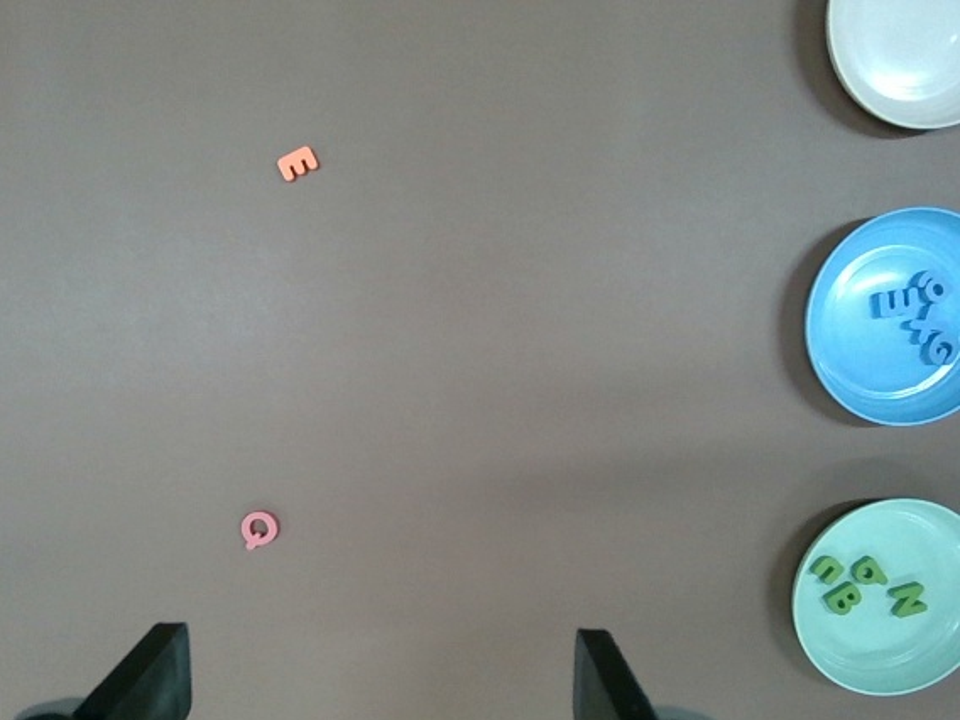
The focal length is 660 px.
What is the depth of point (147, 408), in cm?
60.0
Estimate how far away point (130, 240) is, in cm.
58.2
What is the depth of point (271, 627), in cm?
63.0
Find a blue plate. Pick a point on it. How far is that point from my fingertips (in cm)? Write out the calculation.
Where the fingertips would meet: at (383, 660), depth: about 16.4 cm
Blue plate: at (883, 311), depth: about 60.8 cm
Forward = object depth - fingertip depth = 60.8 - 16.4 = 44.4 cm
Right of the fingertips: about 44.0 cm
Down from the fingertips: about -15.7 cm
Straight-line distance = sqrt(forward^2 + right^2 + down^2) = sqrt(44.4^2 + 44.0^2 + (-15.7)^2) = 64.5 cm
